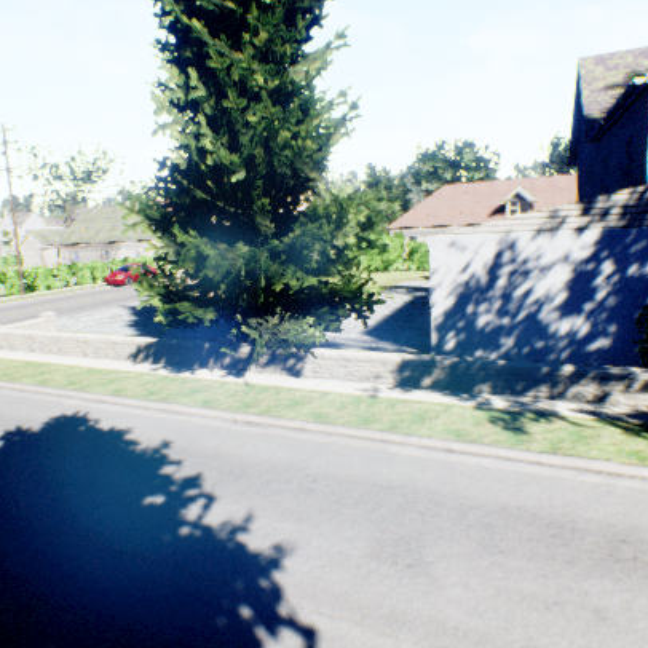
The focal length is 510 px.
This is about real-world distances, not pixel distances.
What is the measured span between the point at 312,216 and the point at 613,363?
8.61 m

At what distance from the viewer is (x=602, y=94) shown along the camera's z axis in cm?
2333

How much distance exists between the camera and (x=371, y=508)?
24.0 ft

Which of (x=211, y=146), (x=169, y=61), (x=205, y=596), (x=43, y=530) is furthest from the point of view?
(x=169, y=61)

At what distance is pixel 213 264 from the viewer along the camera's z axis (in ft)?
37.4

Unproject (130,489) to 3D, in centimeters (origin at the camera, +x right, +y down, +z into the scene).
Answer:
(-304, 257, 779)

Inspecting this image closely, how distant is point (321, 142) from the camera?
1209 centimetres

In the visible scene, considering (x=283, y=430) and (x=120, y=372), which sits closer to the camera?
(x=283, y=430)

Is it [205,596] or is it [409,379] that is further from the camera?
[409,379]

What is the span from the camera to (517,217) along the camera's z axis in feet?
46.3

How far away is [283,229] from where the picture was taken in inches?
569

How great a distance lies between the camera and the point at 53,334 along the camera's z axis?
16.2 metres

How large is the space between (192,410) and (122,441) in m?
1.76

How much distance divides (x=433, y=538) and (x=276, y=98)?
10.3 meters

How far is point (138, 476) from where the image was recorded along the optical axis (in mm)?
8194

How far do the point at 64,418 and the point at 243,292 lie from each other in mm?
4947

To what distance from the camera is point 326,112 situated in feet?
42.2

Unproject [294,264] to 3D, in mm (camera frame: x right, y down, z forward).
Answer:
(-812, -1579, 13259)

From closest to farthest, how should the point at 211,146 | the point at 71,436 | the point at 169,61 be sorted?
the point at 71,436 → the point at 211,146 → the point at 169,61

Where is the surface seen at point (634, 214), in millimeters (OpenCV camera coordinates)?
(7471, -2698, 13259)

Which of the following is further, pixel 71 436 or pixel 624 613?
pixel 71 436

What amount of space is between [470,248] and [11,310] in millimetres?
25876

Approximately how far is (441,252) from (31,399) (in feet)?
38.3
